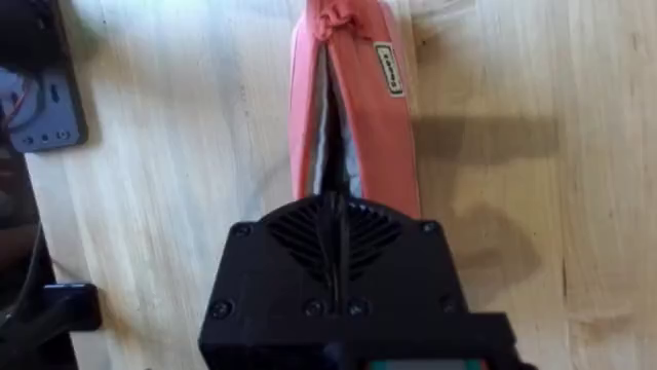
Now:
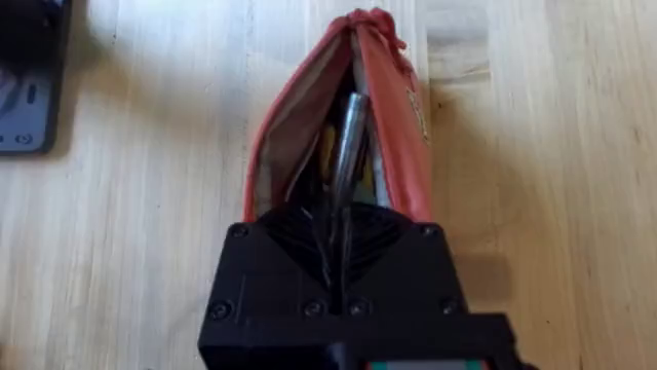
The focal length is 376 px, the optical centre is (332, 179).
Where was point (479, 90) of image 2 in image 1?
[464, 19]
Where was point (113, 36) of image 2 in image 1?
[103, 22]
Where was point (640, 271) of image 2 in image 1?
[624, 180]
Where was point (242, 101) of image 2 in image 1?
[235, 68]
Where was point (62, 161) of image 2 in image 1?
[99, 147]
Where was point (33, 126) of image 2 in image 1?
[66, 122]
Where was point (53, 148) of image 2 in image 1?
[89, 138]
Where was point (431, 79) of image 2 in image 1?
[413, 15]
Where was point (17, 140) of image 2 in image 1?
[58, 136]
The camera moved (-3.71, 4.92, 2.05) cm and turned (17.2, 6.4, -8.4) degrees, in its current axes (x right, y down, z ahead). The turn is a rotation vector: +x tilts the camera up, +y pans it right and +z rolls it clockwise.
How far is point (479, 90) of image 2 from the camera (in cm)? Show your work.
Match in image 1: (464, 19)
Lens distortion: small
With the camera's turn undone = (464, 19) rotated by (-17.2, -6.4, 8.4) degrees = (423, 159)
Disparity in y = 159 - 90 = 69 px
Pixels from centre = 159 - 179 = -20 px
Depth = (focal length · move down - pixels from centre · move ahead) / disparity = (376 · 4.92 - (-20) · 2.05) / 69 = (1849.92 - (-41)) / 69 = 1890.92 / 69 = 27.4 cm
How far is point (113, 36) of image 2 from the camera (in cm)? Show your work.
Match in image 1: (103, 22)
Lens distortion: small
With the camera's turn undone = (103, 22) rotated by (-17.2, -6.4, 8.4) degrees = (83, 103)
Disparity in y = 103 - 36 = 67 px
Pixels from centre = 103 - 179 = -76 px
Depth = (focal length · move down - pixels from centre · move ahead) / disparity = (376 · 4.92 - (-76) · 2.05) / 67 = (1849.92 - (-155.8)) / 67 = 2005.72 / 67 = 29.9 cm
